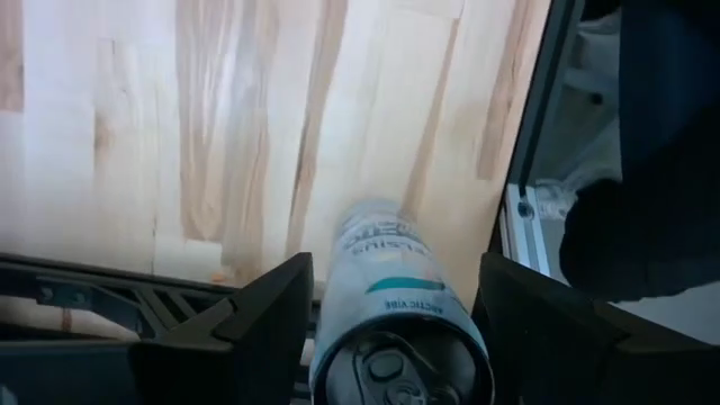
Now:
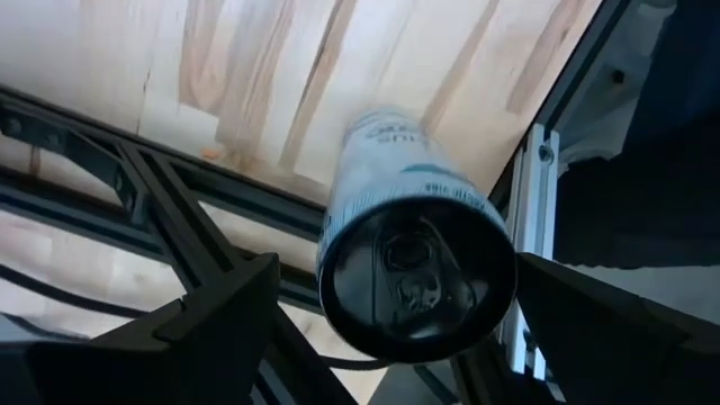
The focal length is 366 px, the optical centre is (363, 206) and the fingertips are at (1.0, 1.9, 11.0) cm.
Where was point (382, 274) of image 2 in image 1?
[366, 388]
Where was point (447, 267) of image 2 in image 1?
[425, 373]
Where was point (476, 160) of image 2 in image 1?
[461, 231]
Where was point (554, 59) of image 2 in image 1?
[508, 123]
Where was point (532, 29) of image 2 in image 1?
[480, 106]
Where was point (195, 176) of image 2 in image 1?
[205, 302]
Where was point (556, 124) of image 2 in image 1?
[528, 178]
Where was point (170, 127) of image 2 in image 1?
[180, 262]
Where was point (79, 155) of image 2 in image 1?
[103, 308]
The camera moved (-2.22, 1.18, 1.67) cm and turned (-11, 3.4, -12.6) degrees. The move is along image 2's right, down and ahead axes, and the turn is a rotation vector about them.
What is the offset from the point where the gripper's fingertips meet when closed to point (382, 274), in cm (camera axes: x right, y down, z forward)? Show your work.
Same point in image 1: (366, 388)
Lens distortion: small
With the camera's turn undone = (366, 388) rotated by (11, -3.4, 12.6) degrees = (315, 302)
Shift in x = 315 - 382 = -67 px
Pixels from centre = 315 - 363 = -48 px
Depth = (focal length · move right - pixels from centre · move ahead) / shift = (366 · (-2.22) - (-48) · 1.67) / (-67) = (-812.52 - (-80.16)) / (-67) = -732.36 / (-67) = 10.9 cm
Right of the camera = (x - centre x) · depth / focal length = (382 - 363) · 10.9 / 366 = 0.6 cm
Down from the camera = (y - centre y) · depth / focal length = (274 - 206) · 10.9 / 366 = 2.0 cm
From the fingertips = (right, down, depth) - fingertips = (0.6, 2.0, 10.9) - (1.0, 1.9, 11.0) = (-0.4, 0.1, -0.1) cm
If I closed now, would that point be between the fingertips? yes
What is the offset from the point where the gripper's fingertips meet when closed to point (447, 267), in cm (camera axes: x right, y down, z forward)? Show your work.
Same point in image 1: (425, 373)
Lens distortion: small
With the camera's turn undone = (425, 373) rotated by (11, -3.4, 12.6) degrees = (372, 300)
Shift in x = 372 - 447 = -75 px
Pixels from centre = 372 - 363 = 9 px
Depth = (focal length · move right - pixels from centre · move ahead) / shift = (366 · (-2.22) - 9 · 1.67) / (-75) = (-812.52 - 15.03) / (-75) = -827.55 / (-75) = 11.0 cm
Right of the camera = (x - centre x) · depth / focal length = (447 - 363) · 11.0 / 366 = 2.5 cm
Down from the camera = (y - centre y) · depth / focal length = (267 - 206) · 11.0 / 366 = 1.8 cm
From the fingertips = (right, down, depth) - fingertips = (2.5, 1.8, 11.0) - (1.0, 1.9, 11.0) = (1.5, -0.1, 0.0) cm
If I closed now, would that point be between the fingertips? yes
